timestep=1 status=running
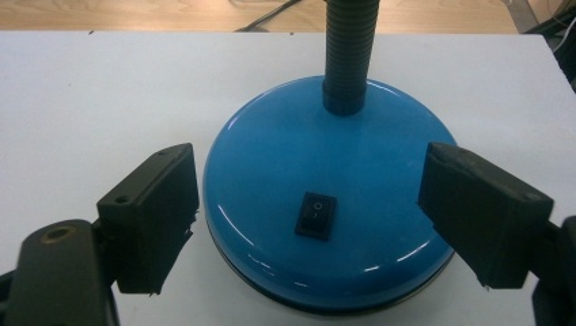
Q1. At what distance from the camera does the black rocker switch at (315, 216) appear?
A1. 0.134 m from the camera.

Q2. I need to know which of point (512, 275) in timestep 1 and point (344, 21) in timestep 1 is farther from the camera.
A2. That would be point (344, 21) in timestep 1.

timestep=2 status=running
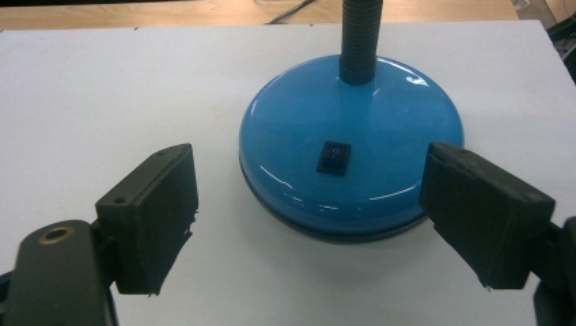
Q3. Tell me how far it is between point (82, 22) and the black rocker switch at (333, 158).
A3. Looks like 0.431 m.

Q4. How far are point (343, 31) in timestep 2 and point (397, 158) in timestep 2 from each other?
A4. That's roughly 0.085 m.

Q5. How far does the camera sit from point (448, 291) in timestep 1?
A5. It's roughly 0.134 m from the lens.

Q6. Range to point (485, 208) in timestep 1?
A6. 0.074 m.

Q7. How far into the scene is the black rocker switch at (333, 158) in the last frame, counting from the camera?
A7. Roughly 0.164 m.

